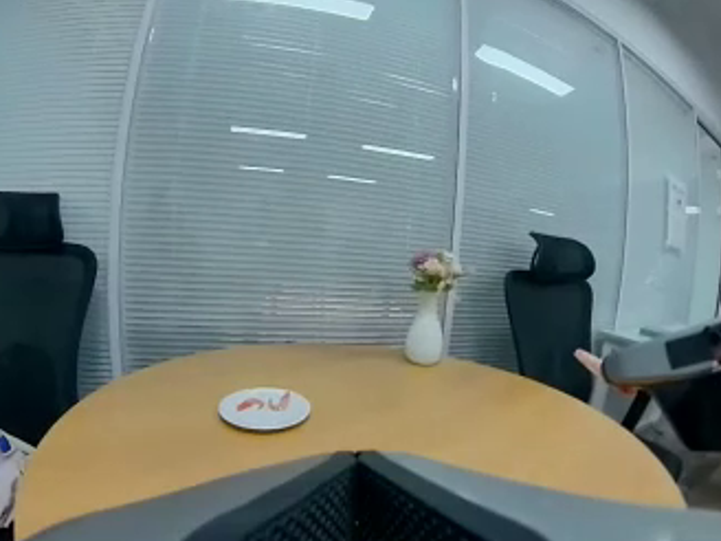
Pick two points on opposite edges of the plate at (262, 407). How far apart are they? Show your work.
Real size ~ 15.0 cm
Edges: (218, 410), (308, 410)
Size in pixels = 308 - 218 = 90 px
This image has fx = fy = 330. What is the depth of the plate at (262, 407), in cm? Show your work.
Distance from the camera = focal length * real size / size in pixels = 330 * 15.0 / 90 = 55.0 cm
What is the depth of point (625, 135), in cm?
131.8
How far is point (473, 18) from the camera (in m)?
1.04
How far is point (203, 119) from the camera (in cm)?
88.6
